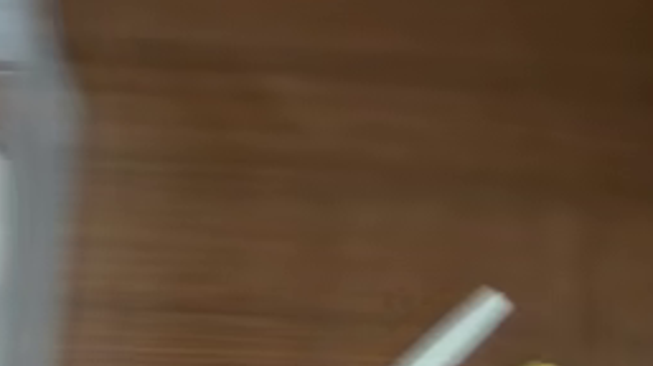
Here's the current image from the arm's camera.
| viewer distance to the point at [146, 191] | 13 in. |
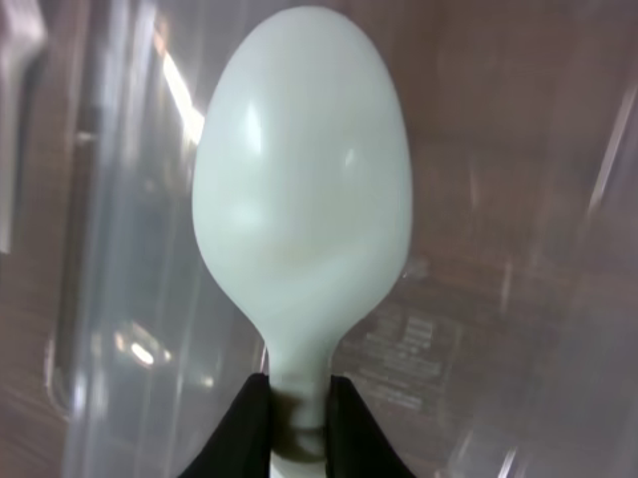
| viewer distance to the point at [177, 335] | 9 in. |
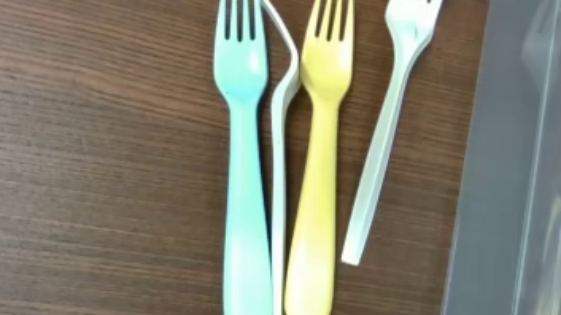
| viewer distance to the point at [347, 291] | 9 in. |
